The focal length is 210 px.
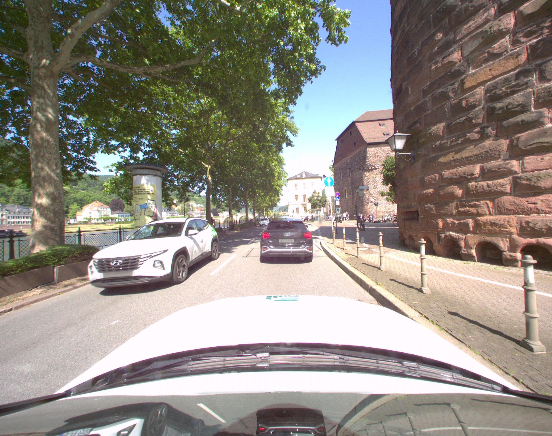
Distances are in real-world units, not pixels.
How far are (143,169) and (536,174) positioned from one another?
13107 mm

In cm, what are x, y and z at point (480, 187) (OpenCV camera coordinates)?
(470, -69, 483)

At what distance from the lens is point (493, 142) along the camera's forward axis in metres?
4.64

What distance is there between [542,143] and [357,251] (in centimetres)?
486

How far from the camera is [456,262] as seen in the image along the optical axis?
5.04m

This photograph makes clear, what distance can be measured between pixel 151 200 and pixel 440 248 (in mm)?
11734

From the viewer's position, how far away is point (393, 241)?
894cm

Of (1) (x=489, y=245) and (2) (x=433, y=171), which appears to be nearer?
(1) (x=489, y=245)

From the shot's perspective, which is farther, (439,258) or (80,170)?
(80,170)

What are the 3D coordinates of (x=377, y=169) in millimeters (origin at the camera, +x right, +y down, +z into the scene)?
(18069, -8584, 38186)

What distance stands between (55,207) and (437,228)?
36.2ft

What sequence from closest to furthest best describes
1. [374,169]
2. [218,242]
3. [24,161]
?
[218,242]
[24,161]
[374,169]

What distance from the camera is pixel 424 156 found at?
6117mm

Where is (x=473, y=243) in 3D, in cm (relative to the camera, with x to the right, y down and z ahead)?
(473, 63, 505)

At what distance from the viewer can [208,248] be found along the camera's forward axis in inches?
282

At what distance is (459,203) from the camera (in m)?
5.25

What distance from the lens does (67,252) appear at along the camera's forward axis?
562cm

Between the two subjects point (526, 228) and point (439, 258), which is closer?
point (526, 228)

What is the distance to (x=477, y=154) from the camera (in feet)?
16.0

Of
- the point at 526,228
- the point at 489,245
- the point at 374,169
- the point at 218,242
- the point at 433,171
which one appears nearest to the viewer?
the point at 526,228

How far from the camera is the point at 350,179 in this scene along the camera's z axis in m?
45.8

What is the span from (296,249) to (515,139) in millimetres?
5534

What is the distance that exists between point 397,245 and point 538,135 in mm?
4742
